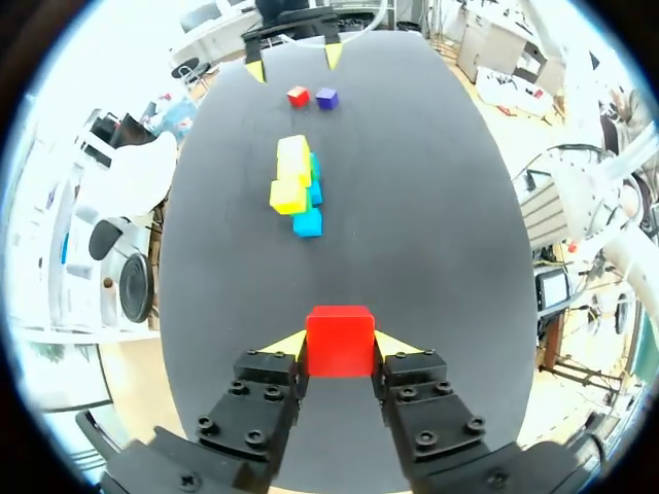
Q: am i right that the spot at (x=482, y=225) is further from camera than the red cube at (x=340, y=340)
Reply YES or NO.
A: YES
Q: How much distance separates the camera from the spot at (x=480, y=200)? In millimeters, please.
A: Approximately 282 mm
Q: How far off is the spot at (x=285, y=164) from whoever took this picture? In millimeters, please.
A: Approximately 230 mm
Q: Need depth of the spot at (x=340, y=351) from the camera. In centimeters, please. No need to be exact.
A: Approximately 9 cm
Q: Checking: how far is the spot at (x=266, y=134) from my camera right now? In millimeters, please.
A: Approximately 356 mm
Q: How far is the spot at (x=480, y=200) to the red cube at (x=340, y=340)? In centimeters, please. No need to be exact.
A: Approximately 32 cm
